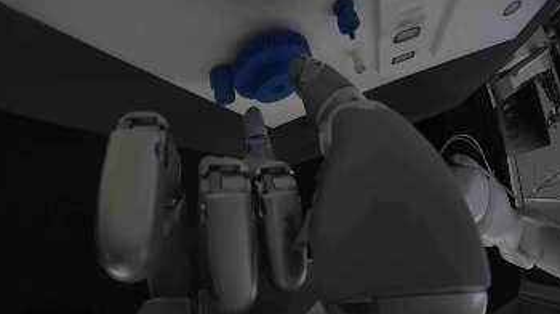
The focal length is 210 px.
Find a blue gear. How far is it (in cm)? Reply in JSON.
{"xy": [261, 66], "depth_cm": 14.4}
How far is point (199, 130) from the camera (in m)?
0.257
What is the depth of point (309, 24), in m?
0.141
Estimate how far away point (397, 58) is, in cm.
19.8
